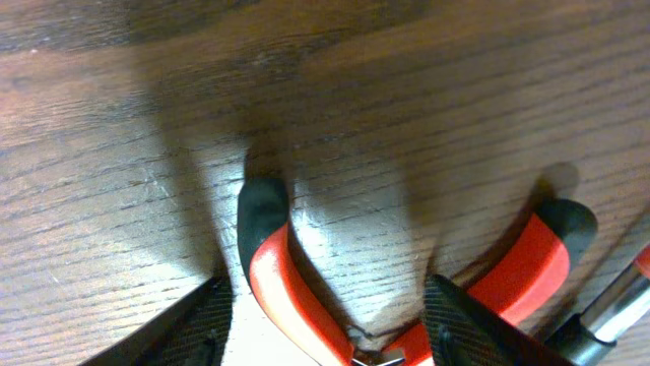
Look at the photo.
depth to the point at (279,272) = 77 millimeters
the point at (500,244) distance from viewpoint = 93 millimeters
the point at (648,147) depth from viewpoint = 80 millimeters
the point at (151,60) z-depth = 65 millimeters
